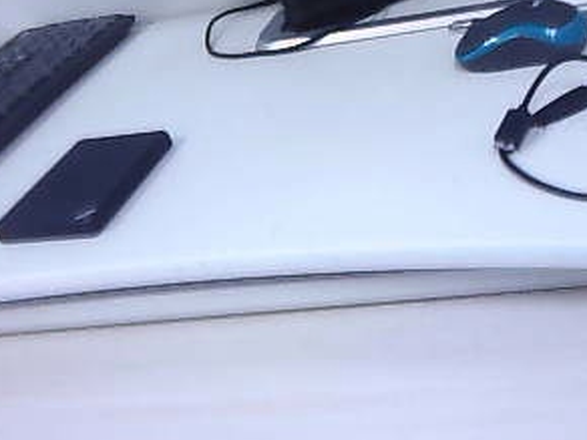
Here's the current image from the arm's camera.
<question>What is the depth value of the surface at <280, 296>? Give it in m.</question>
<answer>0.551 metres</answer>
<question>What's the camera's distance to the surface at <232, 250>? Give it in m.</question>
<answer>0.559 metres</answer>
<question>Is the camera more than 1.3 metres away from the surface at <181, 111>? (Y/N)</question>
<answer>N</answer>
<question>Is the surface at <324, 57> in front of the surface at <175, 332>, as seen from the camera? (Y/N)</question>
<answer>N</answer>
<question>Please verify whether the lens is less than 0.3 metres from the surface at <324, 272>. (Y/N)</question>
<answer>N</answer>
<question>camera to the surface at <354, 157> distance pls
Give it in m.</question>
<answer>0.609 metres</answer>
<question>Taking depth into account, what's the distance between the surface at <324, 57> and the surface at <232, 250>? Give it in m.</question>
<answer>0.273 metres</answer>
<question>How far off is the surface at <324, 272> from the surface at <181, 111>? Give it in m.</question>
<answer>0.283 metres</answer>
